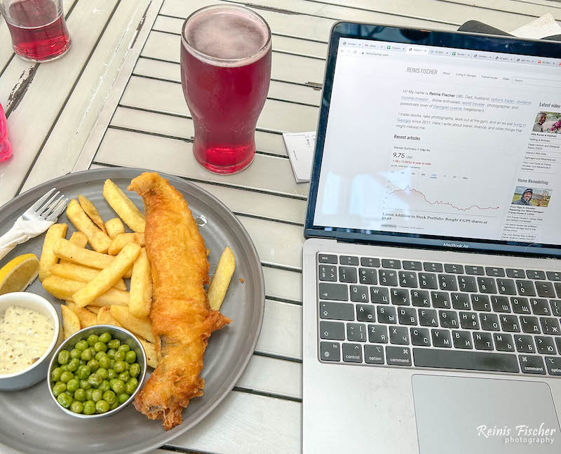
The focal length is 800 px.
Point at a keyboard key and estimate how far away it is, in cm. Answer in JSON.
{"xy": [465, 360], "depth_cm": 72.4}
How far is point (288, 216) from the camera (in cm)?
83.9
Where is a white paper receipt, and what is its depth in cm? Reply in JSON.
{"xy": [300, 153], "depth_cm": 89.4}
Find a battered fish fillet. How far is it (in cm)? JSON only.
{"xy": [174, 301], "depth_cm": 69.6}
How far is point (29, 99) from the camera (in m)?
0.918
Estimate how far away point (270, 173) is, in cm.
87.8
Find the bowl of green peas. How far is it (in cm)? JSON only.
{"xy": [97, 371], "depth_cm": 67.4}
